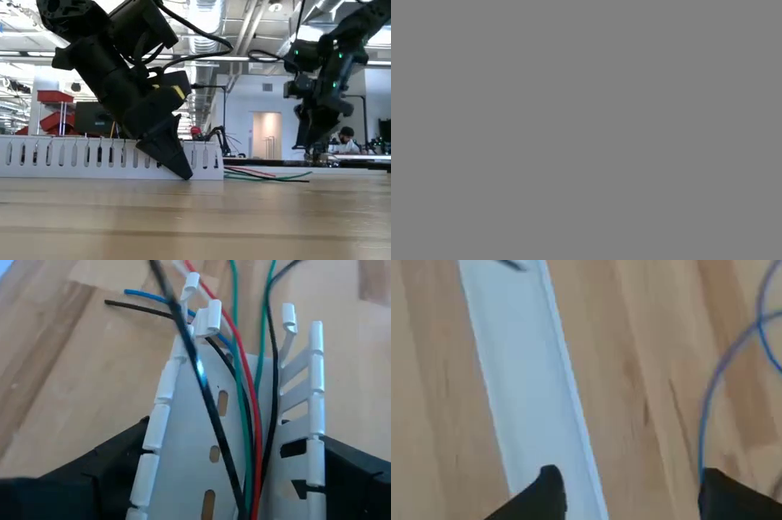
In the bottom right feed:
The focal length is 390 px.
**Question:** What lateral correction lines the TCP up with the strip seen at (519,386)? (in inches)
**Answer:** left: 2.3 in

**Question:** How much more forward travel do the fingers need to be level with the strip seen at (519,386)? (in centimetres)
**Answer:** 12.5 cm

